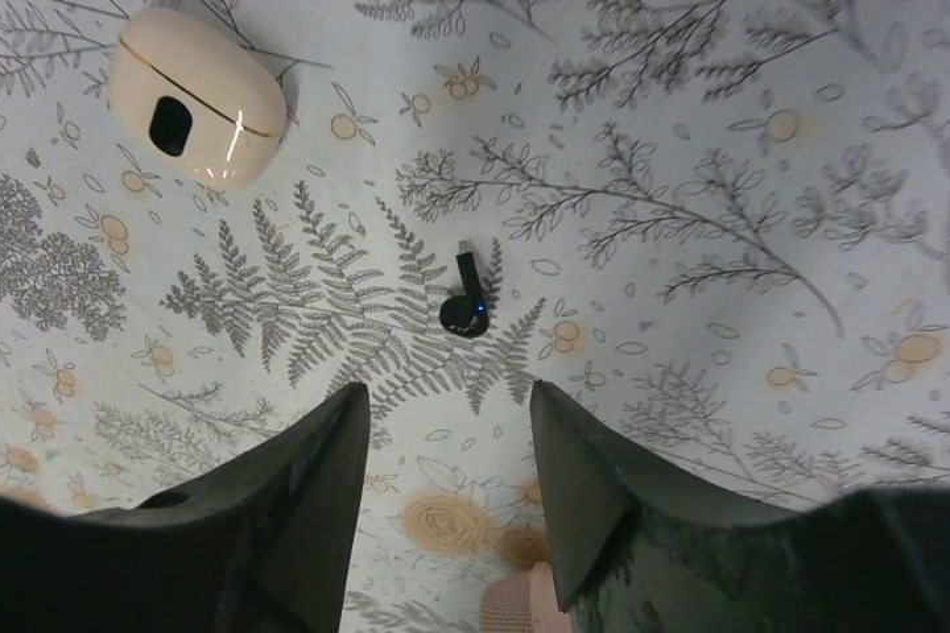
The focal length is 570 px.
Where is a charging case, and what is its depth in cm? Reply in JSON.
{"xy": [197, 98], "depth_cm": 16.8}
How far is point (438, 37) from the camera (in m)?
0.170
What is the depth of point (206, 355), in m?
0.250
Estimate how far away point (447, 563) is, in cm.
29.2
